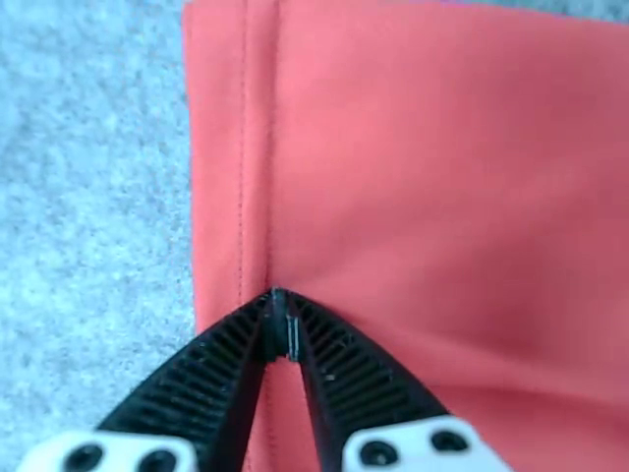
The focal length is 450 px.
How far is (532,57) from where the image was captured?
11.7cm

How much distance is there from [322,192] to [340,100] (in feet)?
0.085

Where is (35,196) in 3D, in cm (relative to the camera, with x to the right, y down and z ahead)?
(-8.1, -1.0, 13.7)

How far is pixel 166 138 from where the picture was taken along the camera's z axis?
0.440 feet

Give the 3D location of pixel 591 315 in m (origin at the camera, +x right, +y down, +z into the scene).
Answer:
(0.083, 0.024, 0.128)

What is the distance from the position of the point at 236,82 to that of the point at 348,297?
70 millimetres

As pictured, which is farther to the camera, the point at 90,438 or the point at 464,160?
the point at 464,160

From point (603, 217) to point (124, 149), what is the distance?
0.138 m

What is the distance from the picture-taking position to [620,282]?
12.5cm

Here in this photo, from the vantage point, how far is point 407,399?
0.088 meters

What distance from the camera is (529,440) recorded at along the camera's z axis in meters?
0.137

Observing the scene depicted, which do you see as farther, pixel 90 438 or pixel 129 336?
pixel 129 336

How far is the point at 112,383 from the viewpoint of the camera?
0.154 meters

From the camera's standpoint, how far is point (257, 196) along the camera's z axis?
13.0 cm

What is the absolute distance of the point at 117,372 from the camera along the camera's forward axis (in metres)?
0.153

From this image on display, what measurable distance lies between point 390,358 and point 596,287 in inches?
2.76

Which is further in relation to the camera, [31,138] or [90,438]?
[31,138]
